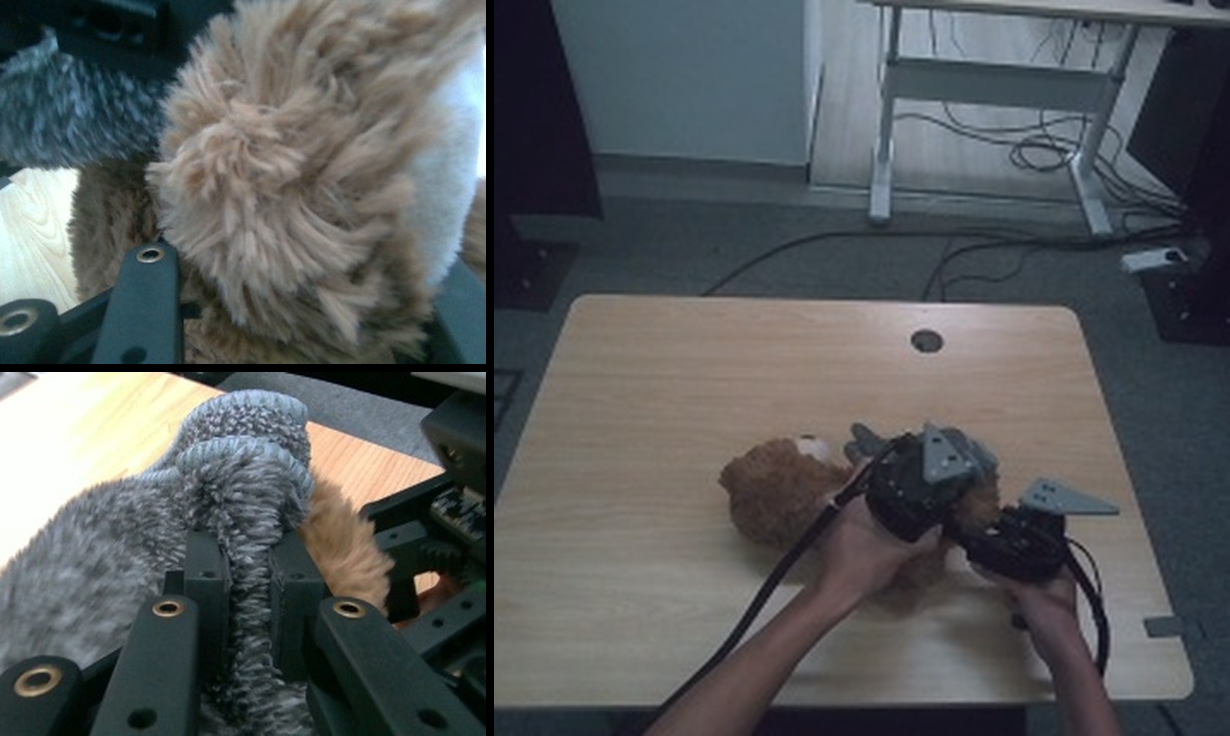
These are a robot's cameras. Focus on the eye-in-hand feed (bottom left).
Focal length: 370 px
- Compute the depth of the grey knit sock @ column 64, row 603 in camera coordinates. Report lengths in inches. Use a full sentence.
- From the lens, the grey knit sock @ column 64, row 603 is about 4.1 in away.
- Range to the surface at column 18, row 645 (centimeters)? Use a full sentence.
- Measured from the camera, the surface at column 18, row 645 is 9.6 cm away.
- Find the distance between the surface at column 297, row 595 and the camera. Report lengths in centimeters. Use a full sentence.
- Along the camera's viewing axis, the surface at column 297, row 595 is 8.4 cm out.
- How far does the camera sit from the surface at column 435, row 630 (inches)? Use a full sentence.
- The depth of the surface at column 435, row 630 is 4.5 in.
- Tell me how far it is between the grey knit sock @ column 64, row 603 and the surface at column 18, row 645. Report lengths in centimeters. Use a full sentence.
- The 3D distance between the grey knit sock @ column 64, row 603 and the surface at column 18, row 645 comes to 1.6 cm.
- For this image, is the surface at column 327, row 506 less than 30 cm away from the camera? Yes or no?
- yes
